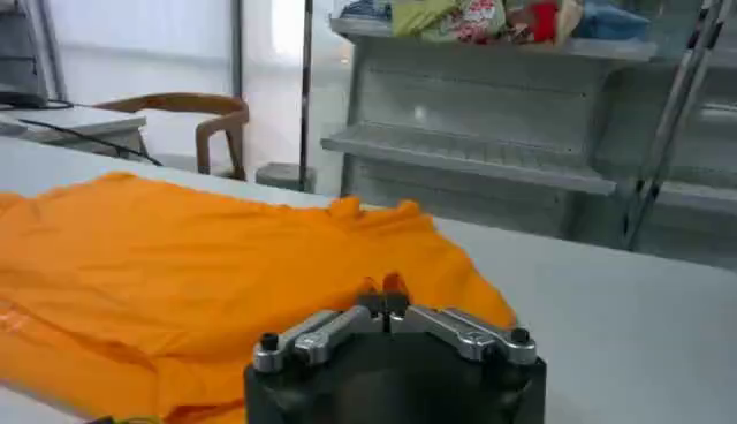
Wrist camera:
Input: 500 mm — is pixel (144, 301) closer than that to the camera?
Output: yes
Input: distance camera the shirt at pixel (174, 277)
Report lengths in mm. Leave out the unit.
Output: 328
Input: How far apart are the shirt at pixel (174, 277) and pixel (281, 84) in real space, point to point? Report lengths in mm. Leave out the unit.
Output: 1725
